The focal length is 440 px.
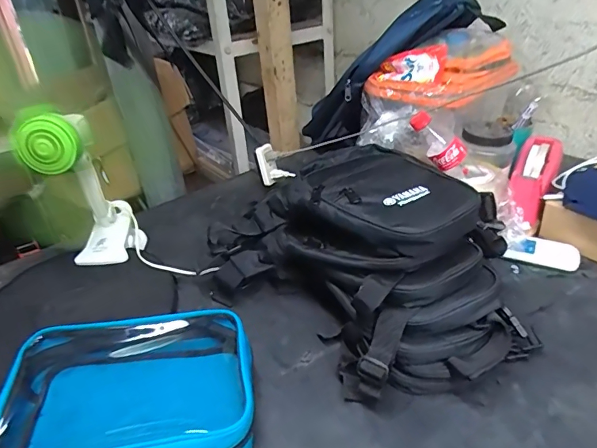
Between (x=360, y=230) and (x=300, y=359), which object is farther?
(x=300, y=359)

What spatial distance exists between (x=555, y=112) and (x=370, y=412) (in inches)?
35.16

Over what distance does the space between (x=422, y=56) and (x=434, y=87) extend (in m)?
0.092

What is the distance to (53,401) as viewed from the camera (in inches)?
19.91

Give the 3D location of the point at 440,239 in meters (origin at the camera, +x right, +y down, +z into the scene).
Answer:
(0.155, 0.017, 0.480)

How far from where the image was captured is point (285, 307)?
0.655 meters

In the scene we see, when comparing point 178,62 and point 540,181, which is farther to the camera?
point 178,62

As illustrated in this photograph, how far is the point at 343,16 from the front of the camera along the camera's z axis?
1.461 meters

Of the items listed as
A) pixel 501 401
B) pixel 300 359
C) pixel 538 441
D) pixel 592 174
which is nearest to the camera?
pixel 538 441

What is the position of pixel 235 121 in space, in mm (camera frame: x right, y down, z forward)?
(-211, -342, 1461)

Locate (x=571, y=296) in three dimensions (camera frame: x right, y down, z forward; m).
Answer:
(0.391, 0.104, 0.628)

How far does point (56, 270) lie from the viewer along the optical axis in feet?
2.316

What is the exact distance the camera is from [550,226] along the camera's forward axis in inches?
28.53

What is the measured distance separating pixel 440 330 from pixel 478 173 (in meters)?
0.376

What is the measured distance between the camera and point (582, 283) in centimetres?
64.7

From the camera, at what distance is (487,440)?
45.4cm

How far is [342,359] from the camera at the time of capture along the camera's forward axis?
0.540 metres

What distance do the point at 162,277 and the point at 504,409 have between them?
0.503 metres

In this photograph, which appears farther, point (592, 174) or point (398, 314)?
point (592, 174)

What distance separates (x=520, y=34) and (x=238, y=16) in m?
0.748

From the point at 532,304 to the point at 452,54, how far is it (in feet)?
1.528

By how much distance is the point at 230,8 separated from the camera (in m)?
1.219

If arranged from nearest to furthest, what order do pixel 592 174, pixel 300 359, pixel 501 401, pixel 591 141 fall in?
1. pixel 501 401
2. pixel 300 359
3. pixel 592 174
4. pixel 591 141
